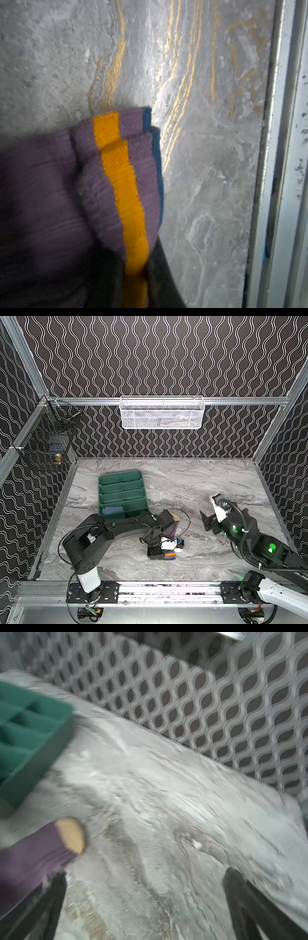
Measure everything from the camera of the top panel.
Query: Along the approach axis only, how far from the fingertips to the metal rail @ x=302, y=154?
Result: approx. 4.6 centimeters
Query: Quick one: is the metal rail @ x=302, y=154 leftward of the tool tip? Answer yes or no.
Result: no
